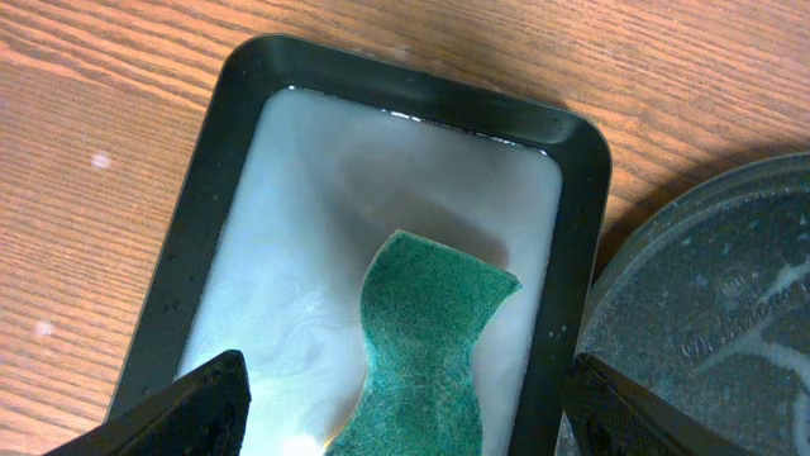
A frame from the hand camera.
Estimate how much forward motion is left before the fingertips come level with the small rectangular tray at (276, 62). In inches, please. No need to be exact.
6 inches

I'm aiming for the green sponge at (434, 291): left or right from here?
right

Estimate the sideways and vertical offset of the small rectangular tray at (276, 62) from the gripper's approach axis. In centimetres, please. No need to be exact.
left by 7 centimetres, then up by 6 centimetres

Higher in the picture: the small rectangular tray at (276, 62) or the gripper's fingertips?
the small rectangular tray at (276, 62)

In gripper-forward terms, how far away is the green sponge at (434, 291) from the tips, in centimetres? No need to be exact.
9 centimetres

